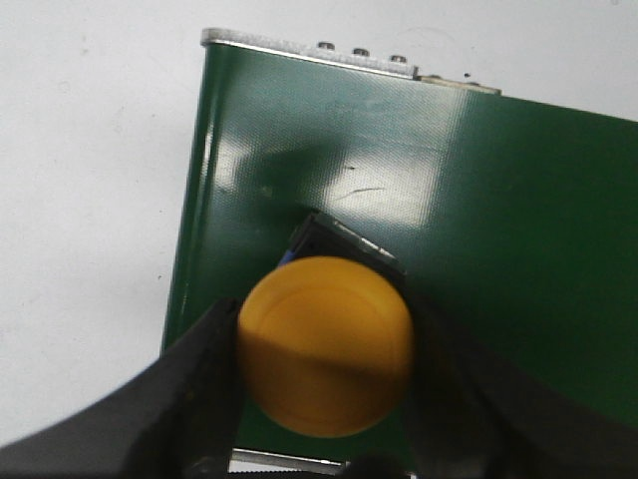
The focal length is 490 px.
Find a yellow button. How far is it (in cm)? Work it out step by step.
Pixel: (324, 331)
Opposite edges: (324, 256), (324, 436)
Apparent size = 436 − 256 = 180 px
Actual size ≈ 3.9 cm
Distance = focal length × actual size / apparent size = 490 × 3.9 / 180 = 10.6 cm
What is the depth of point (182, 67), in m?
0.248
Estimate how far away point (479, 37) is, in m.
0.251
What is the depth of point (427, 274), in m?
0.191
